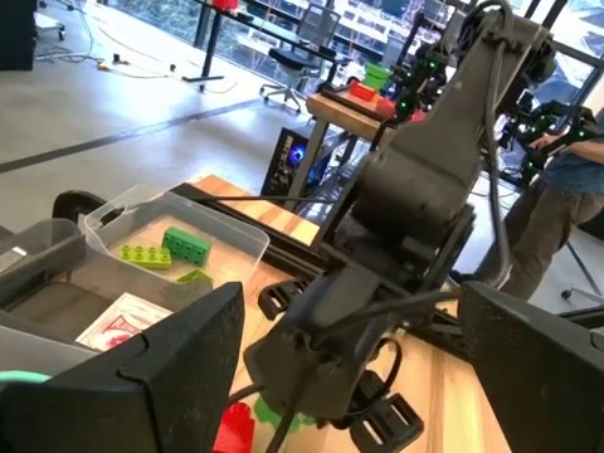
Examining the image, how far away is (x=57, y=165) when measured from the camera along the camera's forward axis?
2.262 metres

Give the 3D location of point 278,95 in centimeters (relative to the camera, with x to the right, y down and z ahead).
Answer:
(-25.7, -149.5, 466.6)

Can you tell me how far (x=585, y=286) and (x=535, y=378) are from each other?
3917mm

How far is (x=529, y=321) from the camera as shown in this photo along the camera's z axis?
0.078 meters

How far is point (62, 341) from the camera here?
14.59 inches

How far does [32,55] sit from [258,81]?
2.223 metres

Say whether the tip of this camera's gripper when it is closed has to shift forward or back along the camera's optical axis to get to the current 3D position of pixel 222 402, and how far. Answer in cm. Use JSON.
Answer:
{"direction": "back", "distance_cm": 1.9}

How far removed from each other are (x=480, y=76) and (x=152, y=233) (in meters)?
0.481

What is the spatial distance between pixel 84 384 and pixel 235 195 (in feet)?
2.467

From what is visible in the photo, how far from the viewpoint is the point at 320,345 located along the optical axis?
21.7 centimetres

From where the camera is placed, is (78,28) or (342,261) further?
(78,28)

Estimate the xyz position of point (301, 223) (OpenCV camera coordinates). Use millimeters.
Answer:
(0, -6, 799)

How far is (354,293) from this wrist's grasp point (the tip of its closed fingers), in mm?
123

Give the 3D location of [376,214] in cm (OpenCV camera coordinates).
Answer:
(4.6, -0.7, 24.6)

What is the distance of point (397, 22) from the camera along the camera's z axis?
399.2cm

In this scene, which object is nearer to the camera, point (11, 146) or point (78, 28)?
point (11, 146)

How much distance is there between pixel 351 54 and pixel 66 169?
3050 mm

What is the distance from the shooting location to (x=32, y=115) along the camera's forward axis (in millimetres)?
2633

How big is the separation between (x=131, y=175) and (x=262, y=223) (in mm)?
1952

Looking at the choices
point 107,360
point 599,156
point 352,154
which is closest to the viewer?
point 107,360

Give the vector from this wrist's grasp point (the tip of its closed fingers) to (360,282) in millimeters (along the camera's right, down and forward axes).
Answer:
(19, 12, 127)

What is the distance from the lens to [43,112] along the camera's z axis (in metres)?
2.715

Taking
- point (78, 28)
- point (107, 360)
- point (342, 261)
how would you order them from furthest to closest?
1. point (78, 28)
2. point (342, 261)
3. point (107, 360)

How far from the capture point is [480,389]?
0.560m

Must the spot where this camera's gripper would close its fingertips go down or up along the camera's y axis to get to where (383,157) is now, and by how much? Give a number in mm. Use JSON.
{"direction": "up", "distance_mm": 62}

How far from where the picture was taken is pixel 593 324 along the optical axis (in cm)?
52.2

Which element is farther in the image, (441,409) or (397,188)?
(441,409)
